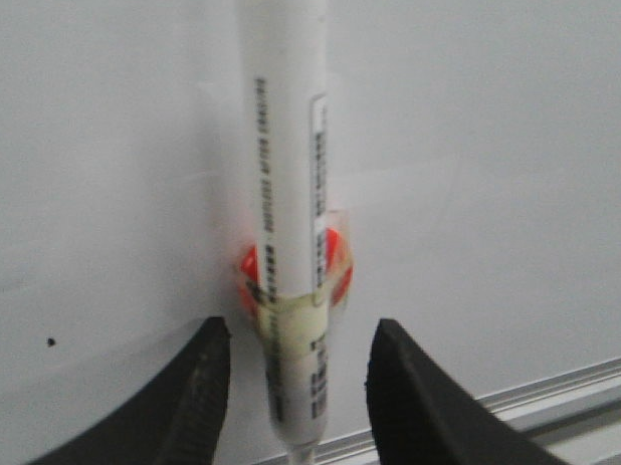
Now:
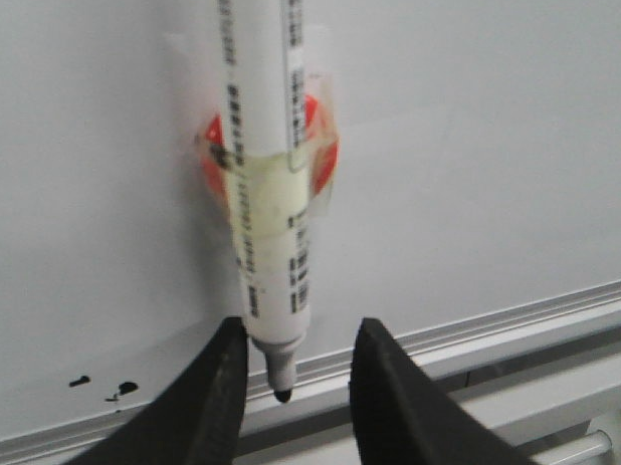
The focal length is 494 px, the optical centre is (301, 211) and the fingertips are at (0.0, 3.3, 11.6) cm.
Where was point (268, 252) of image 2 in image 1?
[293, 370]
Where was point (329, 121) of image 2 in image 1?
[345, 251]
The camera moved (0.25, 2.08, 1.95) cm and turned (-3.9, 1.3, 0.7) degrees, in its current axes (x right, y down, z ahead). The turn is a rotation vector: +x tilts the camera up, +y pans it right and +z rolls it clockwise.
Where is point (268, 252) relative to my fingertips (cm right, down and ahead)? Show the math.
Same point in image 1: (293, 370)
Lens distortion: small
Corrected for the turn = (293, 370) rotated by (3.9, -1.3, -0.7) degrees = (284, 334)
Parallax in y = 334 - 252 = 82 px
Pixels from centre = 334 - 211 = 123 px
Depth = (focal length * move down - pixels from centre * move ahead) / parallax = (494 * 2.08 - 123 * 1.95) / 82 = (1027.52 - 239.85) / 82 = 787.67 / 82 = 9.6 cm
Right of the camera = (x - centre x) * depth / focal length = (268 - 301) * 9.6 / 494 = -0.6 cm
Down from the camera = (y - centre y) * depth / focal length = (252 - 211) * 9.6 / 494 = 0.8 cm
Offset = (right, down, depth) - fingertips = (-0.6, 0.8, 9.6) - (0.0, 3.3, 11.6) = (-0.6, -2.5, -2.0) cm
Between the fingers? no
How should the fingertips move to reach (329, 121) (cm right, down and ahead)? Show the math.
Same point in image 1: (345, 251)
Lens distortion: small
Corrected for the turn = (345, 251) rotated by (3.9, -1.3, -0.7) degrees = (334, 217)
Parallax in y = 217 - 121 = 96 px
Pixels from centre = 217 - 211 = 6 px
Depth = (focal length * move down - pixels from centre * move ahead) / parallax = (494 * 2.08 - 6 * 1.95) / 96 = (1027.52 - 11.7) / 96 = 1015.82 / 96 = 10.6 cm
Right of the camera = (x - centre x) * depth / focal length = (329 - 301) * 10.6 / 494 = 0.6 cm
Down from the camera = (y - centre y) * depth / focal length = (121 - 211) * 10.6 / 494 = -1.9 cm
Offset = (right, down, depth) - fingertips = (0.6, -1.9, 10.6) - (0.0, 3.3, 11.6) = (0.6, -5.2, -1.0) cm
Between the fingers? no
